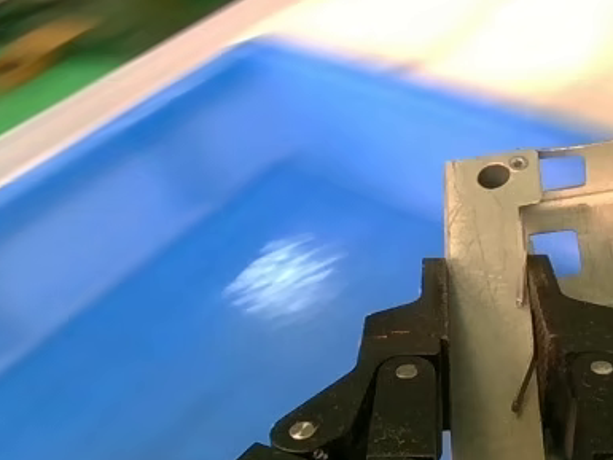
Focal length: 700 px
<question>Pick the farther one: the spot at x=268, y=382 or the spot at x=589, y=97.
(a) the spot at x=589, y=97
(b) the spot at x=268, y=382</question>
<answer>(a) the spot at x=589, y=97</answer>
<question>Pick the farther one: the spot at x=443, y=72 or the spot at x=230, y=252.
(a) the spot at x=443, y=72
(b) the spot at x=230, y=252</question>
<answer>(a) the spot at x=443, y=72</answer>
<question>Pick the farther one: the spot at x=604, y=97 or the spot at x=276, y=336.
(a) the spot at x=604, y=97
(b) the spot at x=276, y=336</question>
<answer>(a) the spot at x=604, y=97</answer>
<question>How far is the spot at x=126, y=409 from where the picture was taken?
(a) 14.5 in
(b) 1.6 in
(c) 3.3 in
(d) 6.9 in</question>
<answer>(a) 14.5 in</answer>
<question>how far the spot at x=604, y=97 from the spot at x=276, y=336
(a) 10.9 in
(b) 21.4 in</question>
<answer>(a) 10.9 in</answer>
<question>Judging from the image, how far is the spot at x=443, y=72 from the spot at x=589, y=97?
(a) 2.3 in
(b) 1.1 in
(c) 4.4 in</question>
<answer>(c) 4.4 in</answer>
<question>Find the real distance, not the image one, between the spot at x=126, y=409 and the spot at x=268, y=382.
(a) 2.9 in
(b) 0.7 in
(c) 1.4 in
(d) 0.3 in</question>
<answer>(a) 2.9 in</answer>
